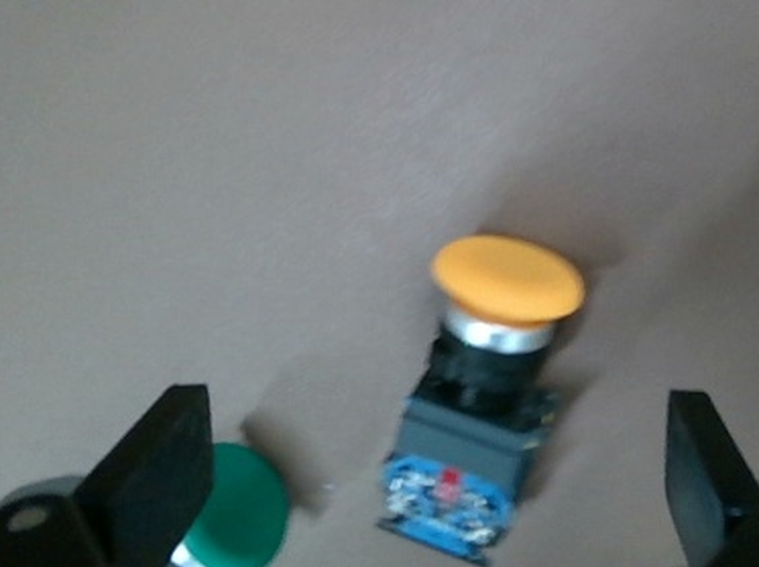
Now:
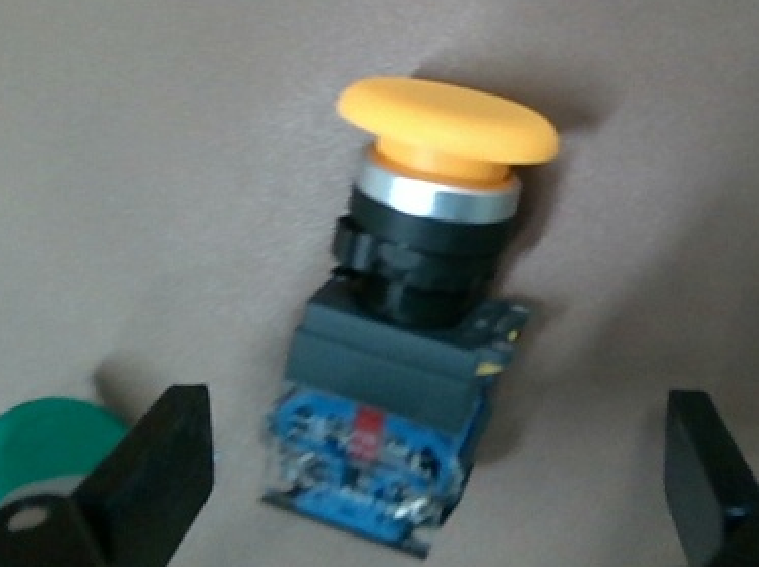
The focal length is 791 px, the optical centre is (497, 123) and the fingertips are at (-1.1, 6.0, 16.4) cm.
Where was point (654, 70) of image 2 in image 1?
[658, 221]
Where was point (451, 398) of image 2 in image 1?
[506, 464]
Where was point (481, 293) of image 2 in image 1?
[527, 390]
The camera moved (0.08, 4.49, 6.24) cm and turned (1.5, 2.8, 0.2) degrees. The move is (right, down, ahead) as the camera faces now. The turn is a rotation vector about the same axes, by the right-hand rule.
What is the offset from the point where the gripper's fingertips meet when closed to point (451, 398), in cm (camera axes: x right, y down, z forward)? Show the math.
In image 1: (506, 464)
Lens distortion: small
With the camera's turn undone = (506, 464) rotated by (-1.5, -2.8, -0.2) degrees = (468, 489)
Shift in y = 489 − 398 = 91 px
Pixels from centre = 489 − 123 = 366 px
Depth = (focal length × move down − pixels from centre × move ahead) ÷ shift = (791 × 4.49 − 366 × 6.24) ÷ 91 = (3551.59 − 2283.84) ÷ 91 = 1267.75 ÷ 91 = 13.9 cm
Right of the camera = (x − centre x) × depth ÷ focal length = (451 − 497) × 13.9 ÷ 791 = -0.8 cm
Down from the camera = (y − centre y) × depth ÷ focal length = (398 − 123) × 13.9 ÷ 791 = 4.8 cm
From the fingertips = (right, down, depth) − fingertips = (-0.8, 4.8, 13.9) − (-1.1, 6.0, 16.4) = (0.3, -1.2, -2.5) cm
Between the fingers? maybe
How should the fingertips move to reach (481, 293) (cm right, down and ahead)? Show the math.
In image 1: (527, 390)
Lens distortion: small
With the camera's turn undone = (527, 390) rotated by (-1.5, -2.8, -0.2) degrees = (489, 413)
Shift in y = 413 − 293 = 120 px
Pixels from centre = 413 − 123 = 290 px
Depth = (focal length × move down − pixels from centre × move ahead) ÷ shift = (791 × 4.49 − 290 × 6.24) ÷ 120 = (3551.59 − 1809.6) ÷ 120 = 1741.99 ÷ 120 = 14.5 cm
Right of the camera = (x − centre x) × depth ÷ focal length = (481 − 497) × 14.5 ÷ 791 = -0.3 cm
Down from the camera = (y − centre y) × depth ÷ focal length = (293 − 123) × 14.5 ÷ 791 = 3.1 cm
From the fingertips = (right, down, depth) − fingertips = (-0.3, 3.1, 14.5) − (-1.1, 6.0, 16.4) = (0.8, -2.9, -1.9) cm
Between the fingers? no
